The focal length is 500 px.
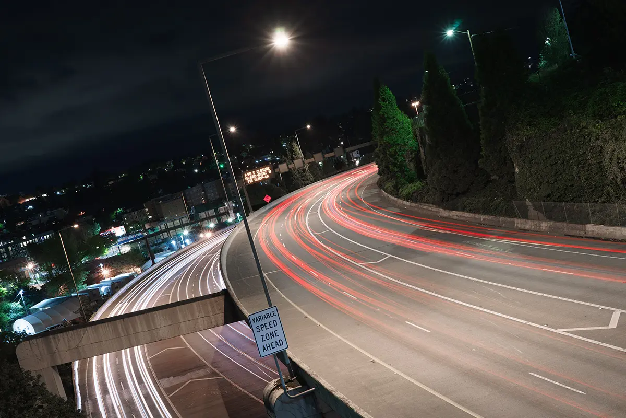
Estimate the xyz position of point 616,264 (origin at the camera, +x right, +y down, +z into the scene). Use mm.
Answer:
(13240, 2402, 21750)

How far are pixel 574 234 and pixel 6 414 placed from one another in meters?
30.7

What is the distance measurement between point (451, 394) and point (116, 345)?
73.8 feet

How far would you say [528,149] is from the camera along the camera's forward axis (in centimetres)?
3212

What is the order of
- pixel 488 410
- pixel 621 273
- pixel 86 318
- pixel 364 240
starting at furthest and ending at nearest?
pixel 86 318
pixel 364 240
pixel 621 273
pixel 488 410

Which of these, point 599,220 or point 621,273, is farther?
point 599,220

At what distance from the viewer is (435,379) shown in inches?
597

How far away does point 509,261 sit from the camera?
26.0 m

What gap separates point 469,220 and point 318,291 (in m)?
15.3

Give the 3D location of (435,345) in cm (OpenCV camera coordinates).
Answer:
(438, 488, 1784)

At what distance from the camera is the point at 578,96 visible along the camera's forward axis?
1123 inches

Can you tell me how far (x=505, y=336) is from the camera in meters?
17.3

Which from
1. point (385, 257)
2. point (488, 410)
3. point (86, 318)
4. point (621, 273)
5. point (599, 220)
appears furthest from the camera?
point (86, 318)

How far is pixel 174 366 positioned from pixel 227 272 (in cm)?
784

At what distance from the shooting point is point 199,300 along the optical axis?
29656 mm

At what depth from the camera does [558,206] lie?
29.3 m

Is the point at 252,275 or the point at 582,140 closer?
the point at 582,140

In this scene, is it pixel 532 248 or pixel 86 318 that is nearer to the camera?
pixel 532 248

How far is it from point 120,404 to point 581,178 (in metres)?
31.1

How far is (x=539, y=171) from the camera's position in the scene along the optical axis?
31.3 meters

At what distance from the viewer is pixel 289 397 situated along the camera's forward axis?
615 inches

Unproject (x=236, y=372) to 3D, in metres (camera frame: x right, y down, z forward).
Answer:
(-5.19, 10.99, 33.59)

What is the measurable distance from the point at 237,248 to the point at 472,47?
92.3 feet
